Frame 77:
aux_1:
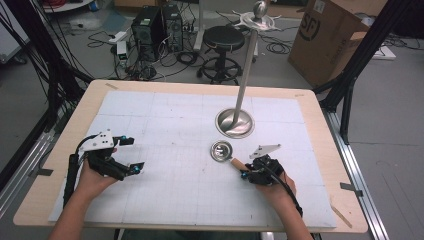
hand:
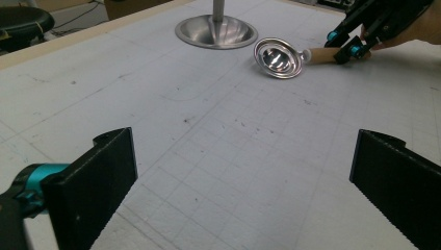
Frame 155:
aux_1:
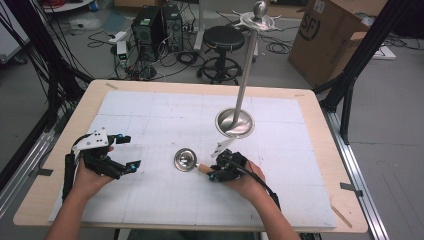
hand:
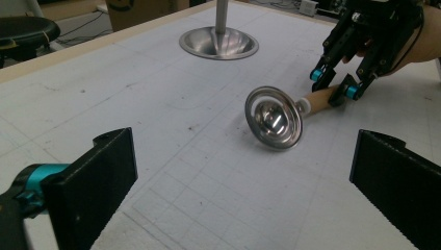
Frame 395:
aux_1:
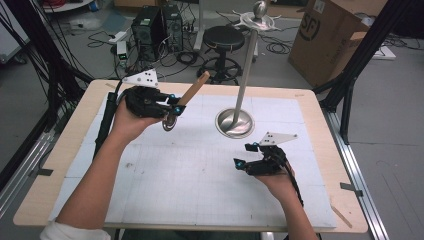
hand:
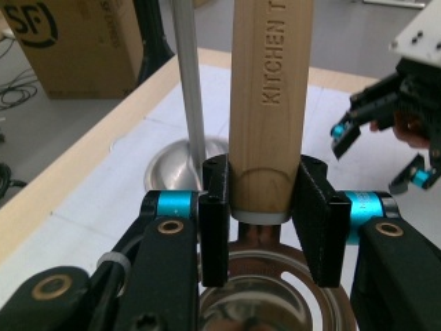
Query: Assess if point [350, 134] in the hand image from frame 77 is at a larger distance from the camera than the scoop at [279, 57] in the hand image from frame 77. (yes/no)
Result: no
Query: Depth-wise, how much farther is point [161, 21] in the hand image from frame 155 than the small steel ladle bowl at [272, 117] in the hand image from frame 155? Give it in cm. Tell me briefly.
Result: 25.3 centimetres farther.
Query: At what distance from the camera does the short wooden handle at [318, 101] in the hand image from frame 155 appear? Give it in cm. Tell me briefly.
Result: About 27.0 centimetres.
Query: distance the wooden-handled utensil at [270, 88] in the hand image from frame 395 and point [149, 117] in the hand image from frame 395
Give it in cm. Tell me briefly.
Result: Straight line: 43.1 centimetres.
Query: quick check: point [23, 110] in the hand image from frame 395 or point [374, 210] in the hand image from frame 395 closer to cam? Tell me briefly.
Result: Should be point [374, 210] in the hand image from frame 395.
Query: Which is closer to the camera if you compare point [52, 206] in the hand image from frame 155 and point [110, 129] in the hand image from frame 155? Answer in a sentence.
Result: I'd say point [52, 206] in the hand image from frame 155.
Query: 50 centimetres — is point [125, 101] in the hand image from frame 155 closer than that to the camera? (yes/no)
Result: yes
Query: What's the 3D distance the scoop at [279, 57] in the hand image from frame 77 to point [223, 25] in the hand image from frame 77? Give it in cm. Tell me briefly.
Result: roughly 14.0 centimetres
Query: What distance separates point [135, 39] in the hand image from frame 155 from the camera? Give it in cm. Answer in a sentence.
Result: That's 41.2 centimetres.
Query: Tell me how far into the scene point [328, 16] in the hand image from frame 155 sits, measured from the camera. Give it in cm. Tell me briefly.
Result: Roughly 273.0 centimetres.
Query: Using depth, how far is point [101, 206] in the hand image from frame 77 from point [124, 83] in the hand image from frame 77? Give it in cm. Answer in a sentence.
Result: It comes to 23.1 centimetres.
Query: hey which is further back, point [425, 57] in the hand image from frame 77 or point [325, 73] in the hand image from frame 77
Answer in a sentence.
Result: That would be point [425, 57] in the hand image from frame 77.
